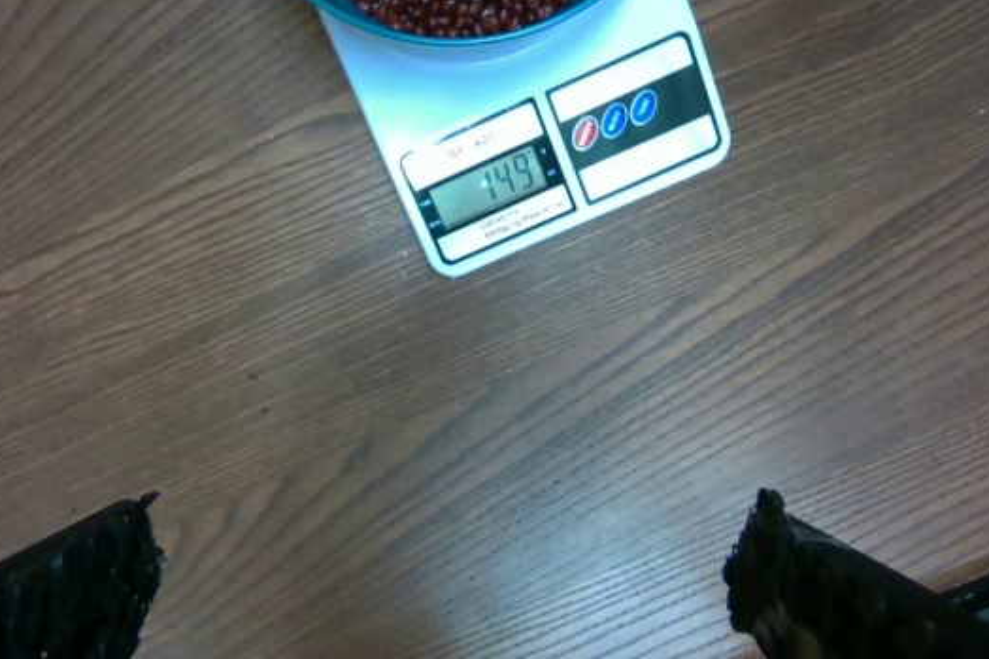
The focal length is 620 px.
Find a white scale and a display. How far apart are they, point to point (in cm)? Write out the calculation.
White scale: at (540, 127), depth: about 28.2 cm
Display: at (506, 178), depth: about 28.8 cm
Offset in the image plane: about 2.7 cm
Depth offset = 28.8 - 28.2 = 0.6 cm
Distance = sqrt(offset in the image plane^2 + depth offset^2) = sqrt(2.7^2 + 0.6^2) = 2.8 cm
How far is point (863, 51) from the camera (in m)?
0.291
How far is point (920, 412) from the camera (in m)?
0.312
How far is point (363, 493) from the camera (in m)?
0.328
